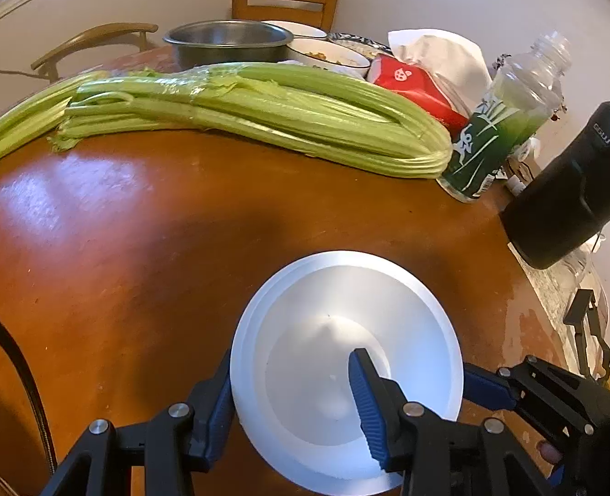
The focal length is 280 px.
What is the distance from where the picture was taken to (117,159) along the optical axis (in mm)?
200

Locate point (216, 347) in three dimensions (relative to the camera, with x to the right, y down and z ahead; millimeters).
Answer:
(-50, 55, 144)

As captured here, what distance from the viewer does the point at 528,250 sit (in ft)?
0.85

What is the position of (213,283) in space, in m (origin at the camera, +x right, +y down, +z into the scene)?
(-0.056, 0.021, 0.164)

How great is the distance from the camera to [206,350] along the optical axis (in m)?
0.14

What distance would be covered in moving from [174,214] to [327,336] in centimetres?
13.3

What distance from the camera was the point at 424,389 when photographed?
4.76 inches

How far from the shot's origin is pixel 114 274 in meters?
0.15

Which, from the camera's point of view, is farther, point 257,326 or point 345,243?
point 345,243

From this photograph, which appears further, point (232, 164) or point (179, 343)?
point (232, 164)

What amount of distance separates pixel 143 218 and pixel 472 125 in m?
0.31

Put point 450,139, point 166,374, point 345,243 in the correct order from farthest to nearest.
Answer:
point 450,139, point 345,243, point 166,374

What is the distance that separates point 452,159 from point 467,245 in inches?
3.59

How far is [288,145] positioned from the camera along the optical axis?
23.5cm

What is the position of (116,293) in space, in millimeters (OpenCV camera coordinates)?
(-117, 25, 144)

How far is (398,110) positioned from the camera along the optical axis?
22.1 centimetres

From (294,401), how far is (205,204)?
146 mm

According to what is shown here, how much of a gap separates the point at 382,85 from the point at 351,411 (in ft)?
1.02

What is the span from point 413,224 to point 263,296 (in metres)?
0.17

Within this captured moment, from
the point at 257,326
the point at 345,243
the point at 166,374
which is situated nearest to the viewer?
the point at 257,326

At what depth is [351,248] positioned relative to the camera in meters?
0.20

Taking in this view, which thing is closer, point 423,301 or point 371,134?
point 423,301

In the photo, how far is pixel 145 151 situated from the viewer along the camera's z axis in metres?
0.21
